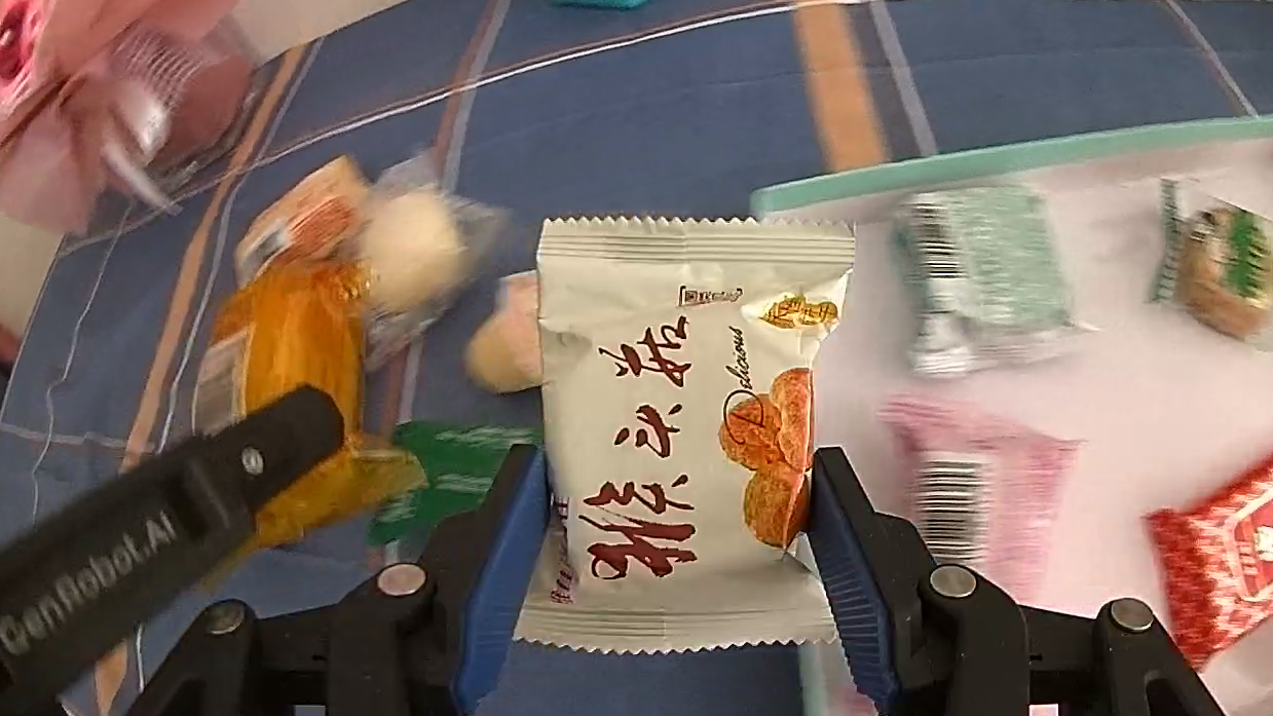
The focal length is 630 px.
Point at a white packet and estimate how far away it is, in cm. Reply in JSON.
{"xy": [683, 331], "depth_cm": 11.7}
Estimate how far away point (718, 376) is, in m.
0.112
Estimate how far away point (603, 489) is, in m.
0.109
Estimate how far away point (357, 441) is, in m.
0.146
